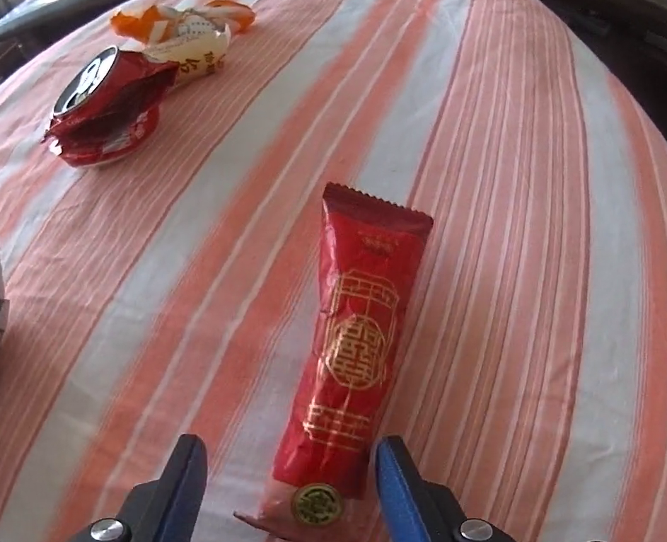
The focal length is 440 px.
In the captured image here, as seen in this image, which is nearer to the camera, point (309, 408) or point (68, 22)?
point (309, 408)

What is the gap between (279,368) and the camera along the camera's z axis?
15.5 cm

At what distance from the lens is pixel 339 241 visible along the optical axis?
137 millimetres

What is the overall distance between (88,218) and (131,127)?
0.057 m

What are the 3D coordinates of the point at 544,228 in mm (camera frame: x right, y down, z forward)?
(91, -21, 174)

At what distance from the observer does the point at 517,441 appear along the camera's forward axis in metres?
0.128

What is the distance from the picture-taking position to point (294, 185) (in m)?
0.206

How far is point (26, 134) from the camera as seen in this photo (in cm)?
28.5

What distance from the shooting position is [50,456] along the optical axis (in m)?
0.139

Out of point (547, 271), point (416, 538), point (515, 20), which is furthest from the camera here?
point (515, 20)

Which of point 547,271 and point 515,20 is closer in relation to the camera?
point 547,271

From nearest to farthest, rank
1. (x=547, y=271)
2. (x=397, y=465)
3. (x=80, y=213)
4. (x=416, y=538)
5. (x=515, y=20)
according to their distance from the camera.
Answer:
1. (x=416, y=538)
2. (x=397, y=465)
3. (x=547, y=271)
4. (x=80, y=213)
5. (x=515, y=20)

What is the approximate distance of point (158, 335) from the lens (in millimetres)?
167

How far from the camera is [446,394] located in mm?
142

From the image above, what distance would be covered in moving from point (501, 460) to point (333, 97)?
0.688 ft

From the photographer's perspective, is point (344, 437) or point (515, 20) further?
point (515, 20)

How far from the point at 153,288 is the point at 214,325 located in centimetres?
3.7

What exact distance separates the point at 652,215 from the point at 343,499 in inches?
7.54

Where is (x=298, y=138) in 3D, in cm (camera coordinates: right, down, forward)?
(-1.8, -7.1, 22.6)

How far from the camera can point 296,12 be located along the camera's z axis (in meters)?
0.324

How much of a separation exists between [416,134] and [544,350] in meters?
0.128

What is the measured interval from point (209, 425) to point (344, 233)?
82 millimetres

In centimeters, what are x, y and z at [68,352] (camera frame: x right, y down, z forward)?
(-11.8, 3.3, 16.6)
